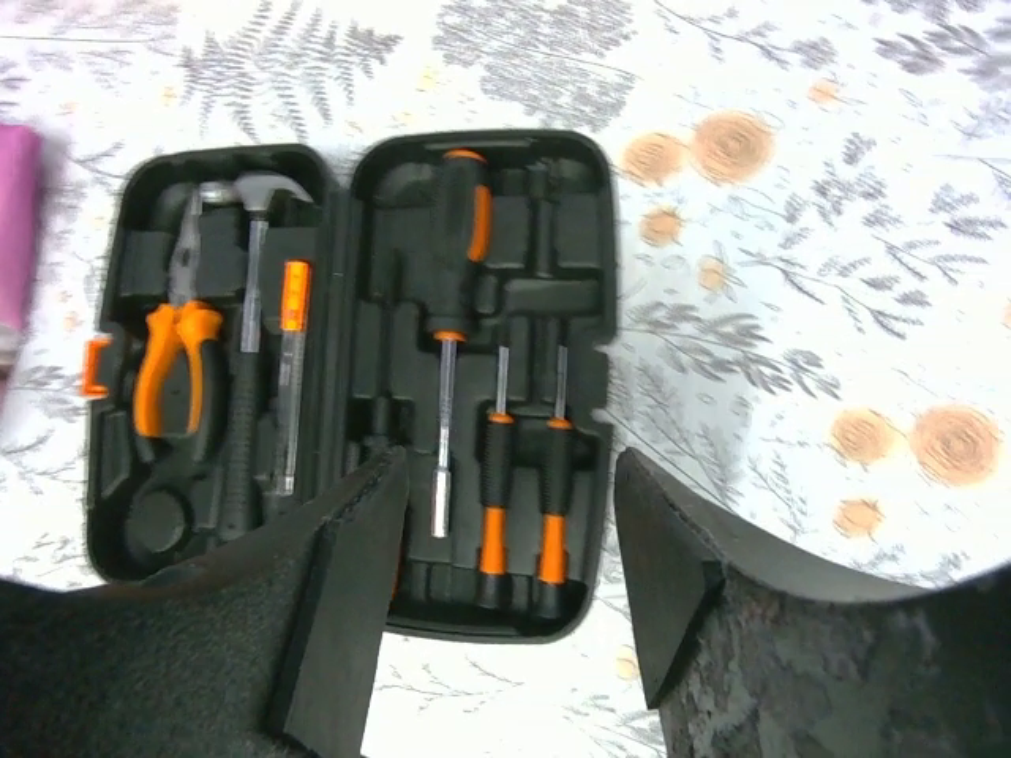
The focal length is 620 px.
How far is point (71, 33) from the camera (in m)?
0.429
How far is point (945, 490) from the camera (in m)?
0.285
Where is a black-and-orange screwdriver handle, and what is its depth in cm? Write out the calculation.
Pixel: (462, 212)
Edges: (451, 338), (468, 150)
Size in the image = sqrt((468 - 451)**2 + (338 - 150)**2) = 189 px
Real size ~ 9.7 cm
Distance = focal length * real size / size in the image = 620 * 9.7 / 189 = 31.8 cm
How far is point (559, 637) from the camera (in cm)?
28.5
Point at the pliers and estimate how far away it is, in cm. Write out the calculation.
Pixel: (184, 322)
Edges: (147, 323), (221, 323)
Size in the image = 221 - 147 = 74 px
Real size ~ 4.5 cm
Distance = focal length * real size / size in the image = 620 * 4.5 / 74 = 37.7 cm
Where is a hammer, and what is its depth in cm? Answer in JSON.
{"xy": [255, 190], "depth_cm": 35.4}
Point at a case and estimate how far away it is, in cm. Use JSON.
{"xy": [545, 275], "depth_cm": 32.0}
